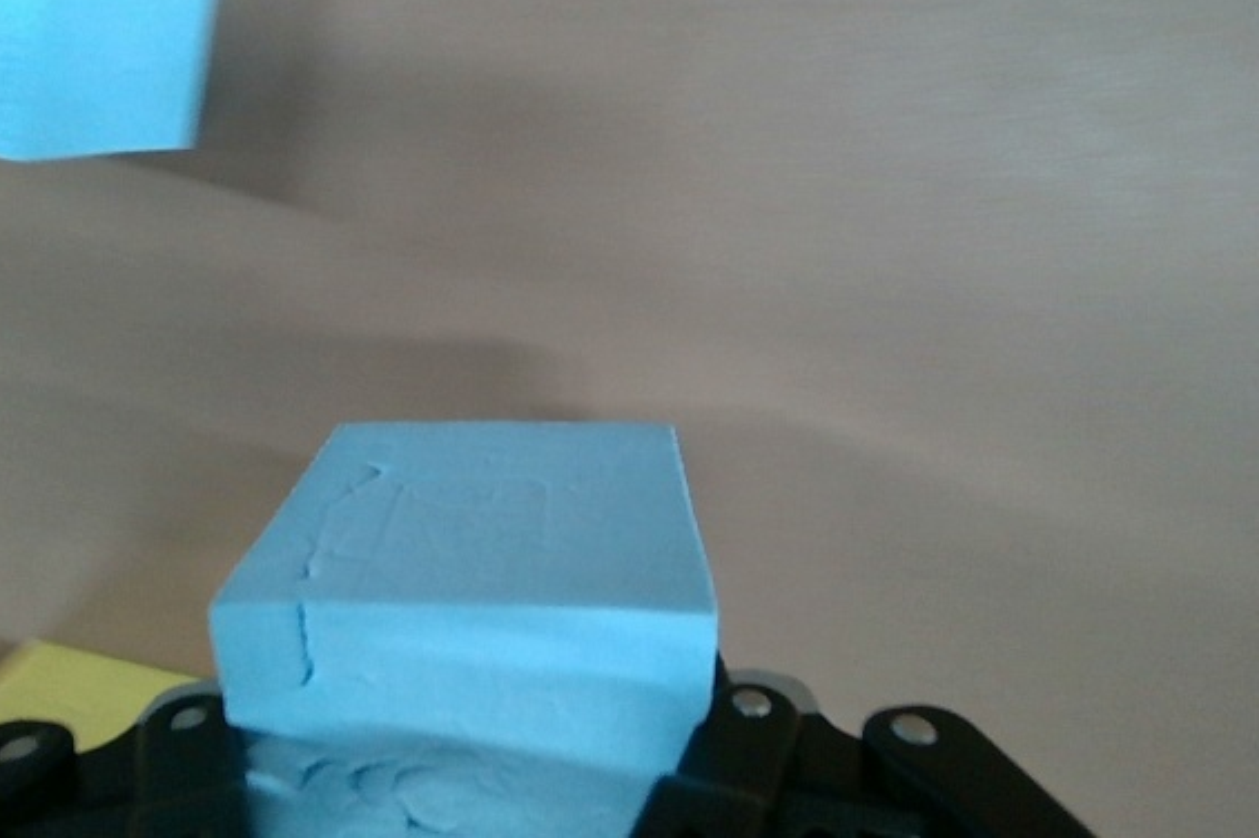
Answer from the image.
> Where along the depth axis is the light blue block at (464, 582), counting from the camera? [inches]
4.0 in
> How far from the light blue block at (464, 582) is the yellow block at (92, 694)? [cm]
18.1 cm
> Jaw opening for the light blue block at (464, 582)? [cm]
5.8 cm
